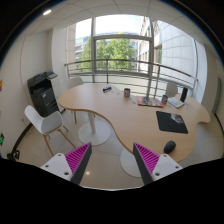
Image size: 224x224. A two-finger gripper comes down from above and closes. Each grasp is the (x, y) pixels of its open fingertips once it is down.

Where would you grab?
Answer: [[165, 143], [173, 151]]

